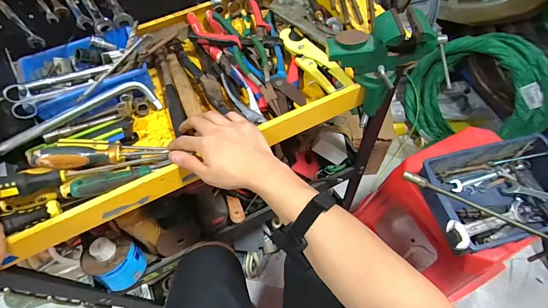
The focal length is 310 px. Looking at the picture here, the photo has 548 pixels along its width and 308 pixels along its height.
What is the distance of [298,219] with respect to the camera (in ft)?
1.236

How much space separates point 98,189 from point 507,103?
4.416 feet

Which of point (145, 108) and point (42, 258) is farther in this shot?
point (42, 258)

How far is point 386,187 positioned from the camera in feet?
2.867

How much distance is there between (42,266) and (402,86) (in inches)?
59.36

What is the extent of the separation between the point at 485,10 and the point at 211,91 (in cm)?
110.5

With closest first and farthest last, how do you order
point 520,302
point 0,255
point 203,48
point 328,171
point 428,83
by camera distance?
point 0,255 < point 203,48 < point 328,171 < point 520,302 < point 428,83

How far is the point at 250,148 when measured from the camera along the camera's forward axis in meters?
0.419

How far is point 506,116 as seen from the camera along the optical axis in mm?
1177

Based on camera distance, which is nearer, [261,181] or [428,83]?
[261,181]

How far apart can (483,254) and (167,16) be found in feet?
2.674

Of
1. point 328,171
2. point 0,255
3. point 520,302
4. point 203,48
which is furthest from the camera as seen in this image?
point 520,302

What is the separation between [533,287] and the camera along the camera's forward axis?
106.7 centimetres

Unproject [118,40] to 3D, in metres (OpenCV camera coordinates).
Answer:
(-0.300, -0.220, 0.617)

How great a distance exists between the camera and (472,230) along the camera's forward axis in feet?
1.898

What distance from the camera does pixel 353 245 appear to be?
1.095 ft

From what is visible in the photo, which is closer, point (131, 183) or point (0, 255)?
point (0, 255)

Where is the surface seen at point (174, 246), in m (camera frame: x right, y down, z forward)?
(-0.226, 0.210, 0.712)

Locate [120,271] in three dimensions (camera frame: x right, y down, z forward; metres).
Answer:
(-0.311, 0.239, 0.638)

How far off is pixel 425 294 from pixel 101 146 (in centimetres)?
47.2

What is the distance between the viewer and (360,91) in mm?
516

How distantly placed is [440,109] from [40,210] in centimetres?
143.7

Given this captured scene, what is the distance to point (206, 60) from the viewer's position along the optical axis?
598mm
